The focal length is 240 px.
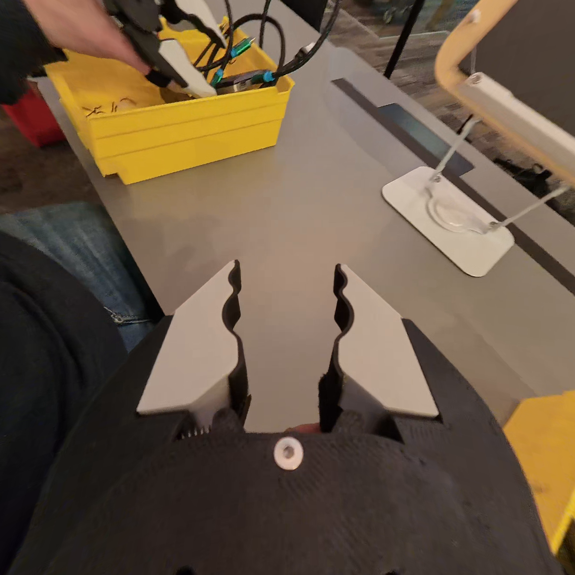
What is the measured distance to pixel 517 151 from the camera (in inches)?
80.78

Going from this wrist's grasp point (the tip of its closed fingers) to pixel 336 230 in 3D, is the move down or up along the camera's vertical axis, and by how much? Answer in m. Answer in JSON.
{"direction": "up", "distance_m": 0.077}

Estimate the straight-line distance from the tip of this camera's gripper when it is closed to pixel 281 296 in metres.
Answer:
0.168

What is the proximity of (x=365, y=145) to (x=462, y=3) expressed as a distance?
5.865 meters

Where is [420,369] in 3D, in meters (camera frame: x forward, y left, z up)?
(0.072, -0.040, -0.024)

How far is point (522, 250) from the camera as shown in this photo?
44.5 cm

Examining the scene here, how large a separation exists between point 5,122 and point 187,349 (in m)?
2.018

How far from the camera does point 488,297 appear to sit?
1.248 feet

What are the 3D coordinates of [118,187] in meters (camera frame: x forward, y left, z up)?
(0.347, 0.243, 0.144)

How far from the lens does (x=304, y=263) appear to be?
347mm

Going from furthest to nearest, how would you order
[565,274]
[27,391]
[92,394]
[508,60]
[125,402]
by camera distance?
1. [565,274]
2. [508,60]
3. [92,394]
4. [27,391]
5. [125,402]

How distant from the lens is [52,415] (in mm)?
190

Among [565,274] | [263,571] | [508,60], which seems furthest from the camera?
[565,274]

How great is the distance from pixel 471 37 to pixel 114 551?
1.706 feet

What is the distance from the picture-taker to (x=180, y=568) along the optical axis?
3.7 centimetres

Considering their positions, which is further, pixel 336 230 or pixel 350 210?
pixel 350 210

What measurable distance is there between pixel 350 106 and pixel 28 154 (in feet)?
5.086

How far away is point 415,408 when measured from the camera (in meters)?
0.062

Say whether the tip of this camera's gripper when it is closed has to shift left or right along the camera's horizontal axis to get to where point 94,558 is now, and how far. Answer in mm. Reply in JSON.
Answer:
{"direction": "left", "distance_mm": 30}

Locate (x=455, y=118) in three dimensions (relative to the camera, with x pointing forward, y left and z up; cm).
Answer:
(210.7, -147.1, 147.9)

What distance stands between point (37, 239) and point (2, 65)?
17.3cm

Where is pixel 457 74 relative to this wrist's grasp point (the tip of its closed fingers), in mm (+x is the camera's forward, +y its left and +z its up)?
(165, -223, 266)

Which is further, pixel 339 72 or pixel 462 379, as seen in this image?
pixel 339 72

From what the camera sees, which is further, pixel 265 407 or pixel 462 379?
pixel 265 407

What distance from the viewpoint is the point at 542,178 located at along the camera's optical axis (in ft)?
4.863

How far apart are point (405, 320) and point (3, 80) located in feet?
1.449

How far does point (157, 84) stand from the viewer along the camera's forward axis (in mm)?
303
